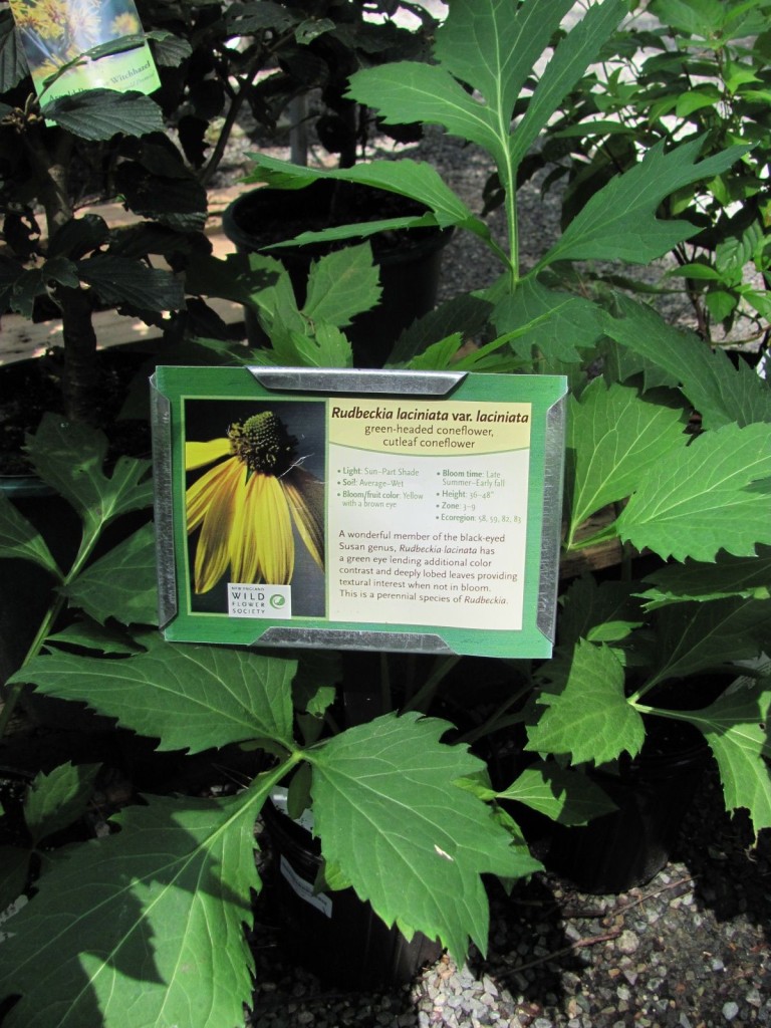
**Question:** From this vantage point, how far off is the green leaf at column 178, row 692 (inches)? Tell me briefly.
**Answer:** Roughly 30.8 in.

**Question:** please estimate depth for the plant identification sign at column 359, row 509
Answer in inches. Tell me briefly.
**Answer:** Roughly 30.3 in from the viewpoint.

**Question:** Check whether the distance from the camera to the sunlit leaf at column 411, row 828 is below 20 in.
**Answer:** No

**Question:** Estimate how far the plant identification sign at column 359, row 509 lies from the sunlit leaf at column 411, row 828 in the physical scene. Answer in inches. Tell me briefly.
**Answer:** The distance is about 6.4 in.

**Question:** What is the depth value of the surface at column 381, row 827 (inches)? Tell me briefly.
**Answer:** 28.7 in, roughly.

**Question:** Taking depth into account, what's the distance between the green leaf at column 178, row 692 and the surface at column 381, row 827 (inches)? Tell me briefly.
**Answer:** roughly 5.2 in

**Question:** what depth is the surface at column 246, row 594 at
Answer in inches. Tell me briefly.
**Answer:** 31.1 in, roughly.

